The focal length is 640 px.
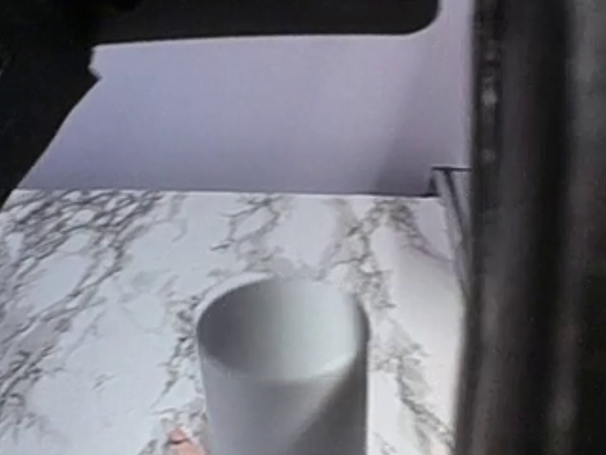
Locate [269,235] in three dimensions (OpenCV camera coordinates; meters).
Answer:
(-0.030, 0.007, 0.568)

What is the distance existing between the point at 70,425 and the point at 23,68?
371 millimetres

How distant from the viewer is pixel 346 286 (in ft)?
1.67

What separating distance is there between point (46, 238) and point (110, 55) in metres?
0.20

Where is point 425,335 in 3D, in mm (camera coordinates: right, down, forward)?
(91, 79, 461)

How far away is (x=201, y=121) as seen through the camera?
649 mm

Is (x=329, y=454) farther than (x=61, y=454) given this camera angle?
No

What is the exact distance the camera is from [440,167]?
0.66 meters

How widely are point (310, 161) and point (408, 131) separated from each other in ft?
0.35

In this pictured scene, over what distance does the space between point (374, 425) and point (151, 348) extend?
17.2 centimetres

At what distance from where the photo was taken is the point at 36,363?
1.431ft

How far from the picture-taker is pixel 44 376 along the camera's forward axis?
426 mm

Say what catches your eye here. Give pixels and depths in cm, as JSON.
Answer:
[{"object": "white cap", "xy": [282, 425], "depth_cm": 5.1}]

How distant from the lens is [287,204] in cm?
60.8

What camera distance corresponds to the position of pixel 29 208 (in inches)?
23.97

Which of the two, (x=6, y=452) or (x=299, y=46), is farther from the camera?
(x=299, y=46)

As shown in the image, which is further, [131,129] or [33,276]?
[131,129]

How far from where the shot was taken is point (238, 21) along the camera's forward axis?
0.09m
